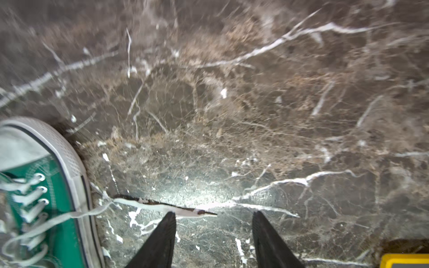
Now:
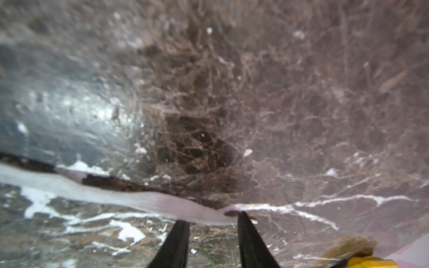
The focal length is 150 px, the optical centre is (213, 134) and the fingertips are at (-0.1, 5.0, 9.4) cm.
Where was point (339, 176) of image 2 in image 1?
[242, 174]
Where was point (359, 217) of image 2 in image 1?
[304, 199]
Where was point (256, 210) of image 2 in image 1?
[213, 208]
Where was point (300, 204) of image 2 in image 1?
[236, 198]
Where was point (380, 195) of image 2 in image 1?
[296, 177]
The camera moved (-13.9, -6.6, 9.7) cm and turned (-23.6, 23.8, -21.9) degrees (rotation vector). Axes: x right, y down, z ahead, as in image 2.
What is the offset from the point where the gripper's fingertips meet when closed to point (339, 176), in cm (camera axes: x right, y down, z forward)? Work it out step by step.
Match in image 1: (242, 174)
Lens distortion: small
Without the rotation = (242, 174) rotated by (23.6, -23.8, 21.9) degrees = (174, 108)
Parallax in x = 174 − 339 = -165 px
Pixels from centre = 174 − 213 = -39 px
Depth = (focal length × move right − pixels from centre × move ahead) / parallax = (150 × (-13.9) − (-39) × 9.7) / (-165) = (-2085 − (-378.3)) / (-165) = -1706.7 / (-165) = 10.3 cm
Right of the camera ≈ 8.6 cm
Down from the camera ≈ 2.7 cm
From the fingertips = (right, down, depth) − fingertips = (8.6, 2.7, 10.3) − (-0.1, 5.0, 9.4) = (8.7, -2.3, 0.9) cm
Between the fingers? no
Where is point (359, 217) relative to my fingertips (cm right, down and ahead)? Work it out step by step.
Match in image 1: (304, 199)
Lens distortion: small
Without the rotation = (304, 199) rotated by (23.6, -23.8, 21.9) degrees = (215, 143)
Parallax in x = 215 − 359 = -144 px
Pixels from centre = 215 − 213 = 2 px
Depth = (focal length × move right − pixels from centre × move ahead) / parallax = (150 × (-13.9) − 2 × 9.7) / (-144) = (-2085 − 19.4) / (-144) = -2104.4 / (-144) = 14.6 cm
Right of the camera ≈ 14.3 cm
Down from the camera ≈ 7.5 cm
From the fingertips = (right, down, depth) − fingertips = (14.3, 7.5, 14.6) − (-0.1, 5.0, 9.4) = (14.4, 2.5, 5.2) cm
Between the fingers? no
